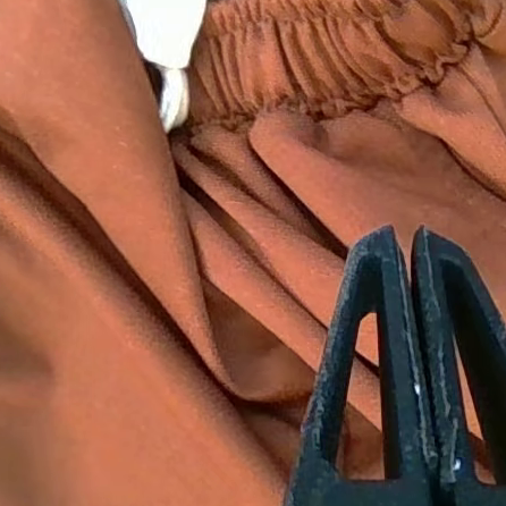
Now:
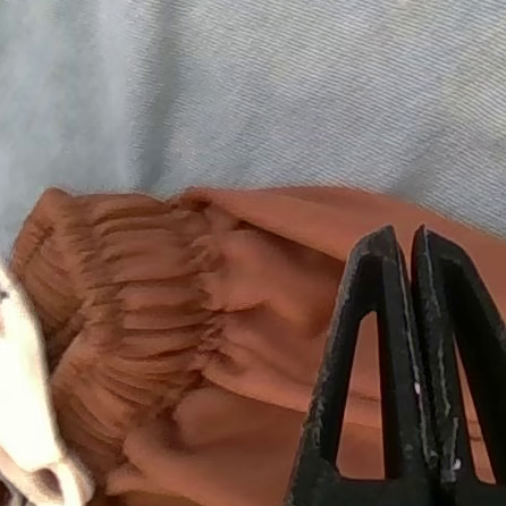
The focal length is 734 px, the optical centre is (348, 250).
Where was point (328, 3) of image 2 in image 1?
hidden
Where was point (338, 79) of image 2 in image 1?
hidden
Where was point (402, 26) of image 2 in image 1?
hidden
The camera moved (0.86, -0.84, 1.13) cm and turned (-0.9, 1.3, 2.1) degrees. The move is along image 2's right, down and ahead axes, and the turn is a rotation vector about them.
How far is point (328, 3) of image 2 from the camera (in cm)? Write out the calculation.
Same point in image 1: hidden, so can't triangulate
Estimated depth ~ 22.7 cm
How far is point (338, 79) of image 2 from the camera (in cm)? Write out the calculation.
Same point in image 1: hidden, so can't triangulate
Estimated depth ~ 23.0 cm
